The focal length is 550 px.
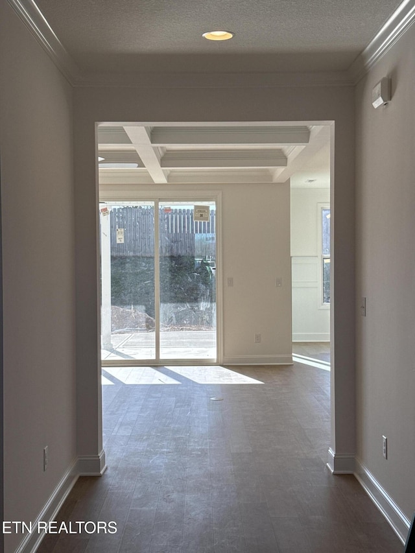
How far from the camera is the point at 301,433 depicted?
4613mm

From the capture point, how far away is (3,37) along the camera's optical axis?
237 cm

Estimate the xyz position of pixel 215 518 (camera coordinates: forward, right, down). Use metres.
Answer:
(3.04, 0.04, 1.34)

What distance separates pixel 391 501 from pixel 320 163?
4.93 metres

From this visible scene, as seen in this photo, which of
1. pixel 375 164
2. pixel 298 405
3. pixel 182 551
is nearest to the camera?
pixel 182 551

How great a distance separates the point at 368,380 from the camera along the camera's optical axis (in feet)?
11.2

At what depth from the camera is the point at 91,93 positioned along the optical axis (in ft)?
12.0

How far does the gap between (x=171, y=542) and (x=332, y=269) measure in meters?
1.97

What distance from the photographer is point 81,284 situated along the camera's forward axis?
3.70 m

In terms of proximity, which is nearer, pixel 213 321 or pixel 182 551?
pixel 182 551

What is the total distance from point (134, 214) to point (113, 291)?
1.10 meters

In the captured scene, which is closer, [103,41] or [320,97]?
[103,41]

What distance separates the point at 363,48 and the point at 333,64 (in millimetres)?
282

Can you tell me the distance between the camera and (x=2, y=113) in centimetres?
234

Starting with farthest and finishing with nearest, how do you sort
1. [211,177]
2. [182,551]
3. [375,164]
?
[211,177] > [375,164] > [182,551]

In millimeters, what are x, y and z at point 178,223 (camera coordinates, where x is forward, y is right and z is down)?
(7637, -399, -736)

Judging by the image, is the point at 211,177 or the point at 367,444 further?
the point at 211,177

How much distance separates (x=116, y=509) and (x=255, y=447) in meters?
1.40

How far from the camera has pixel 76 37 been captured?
9.96 ft

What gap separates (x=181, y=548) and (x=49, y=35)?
108 inches

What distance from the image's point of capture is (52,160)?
3150mm

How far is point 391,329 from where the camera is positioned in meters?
2.98

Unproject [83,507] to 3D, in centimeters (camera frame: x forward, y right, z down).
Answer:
(320, -72, 134)
